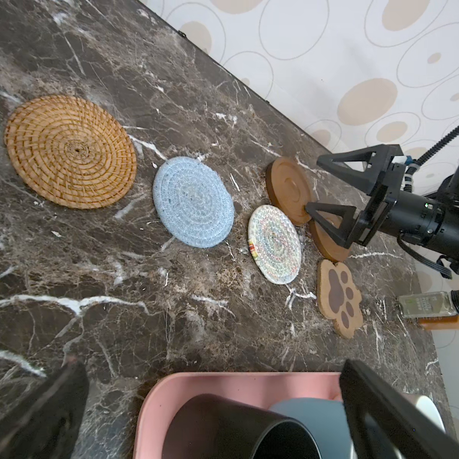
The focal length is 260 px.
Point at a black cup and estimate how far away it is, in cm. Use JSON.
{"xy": [219, 427], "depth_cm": 18.3}
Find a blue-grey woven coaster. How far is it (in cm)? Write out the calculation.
Location: (193, 203)
Opposite edges: (168, 160), (216, 244)
Span in pixels = √((216 - 168)² + (244 - 160)²) = 97 px
Physical span ≈ 10.5 cm
Depth = focal length × physical span / span in pixels = 260 × 10.5 / 97 = 28.1 cm
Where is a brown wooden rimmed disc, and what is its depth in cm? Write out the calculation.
Location: (288, 187)
Opposite edges: (275, 160), (303, 223)
Span in pixels = √((303 - 275)² + (223 - 160)²) = 69 px
Physical span ≈ 10.5 cm
Depth = focal length × physical span / span in pixels = 260 × 10.5 / 69 = 39.6 cm
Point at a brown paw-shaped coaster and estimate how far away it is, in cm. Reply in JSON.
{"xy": [339, 295], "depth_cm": 42.2}
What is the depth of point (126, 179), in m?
0.26
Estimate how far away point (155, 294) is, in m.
0.25
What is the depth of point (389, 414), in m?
0.07
